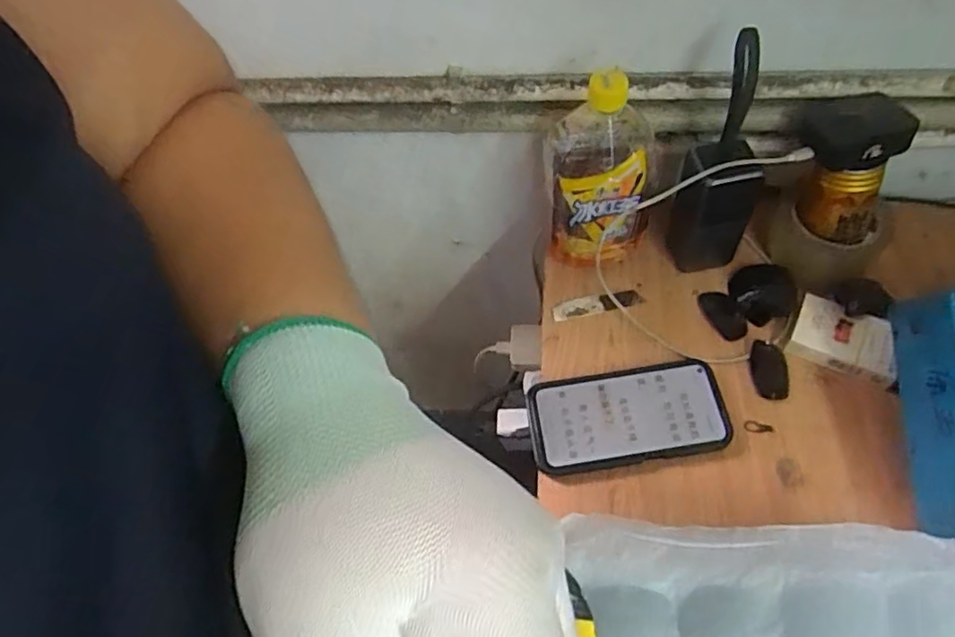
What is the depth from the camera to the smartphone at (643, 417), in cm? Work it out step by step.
Edges: (529, 433), (723, 402)
True size parallel to the image plane ≈ 16.6 cm
Apparent size = √((723 - 529)² + (433 - 402)²) = 196 px
Focal length ≈ 640 px
Distance = focal length · true size / apparent size = 640 · 16.6 / 196 = 54.2 cm
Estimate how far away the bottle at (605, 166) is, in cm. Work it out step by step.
Edges: (603, 70), (603, 260)
True size parallel to the image plane ≈ 17.0 cm
Apparent size = 260 - 70 = 190 px
Distance = focal length · true size / apparent size = 640 · 17.0 / 190 = 57.3 cm
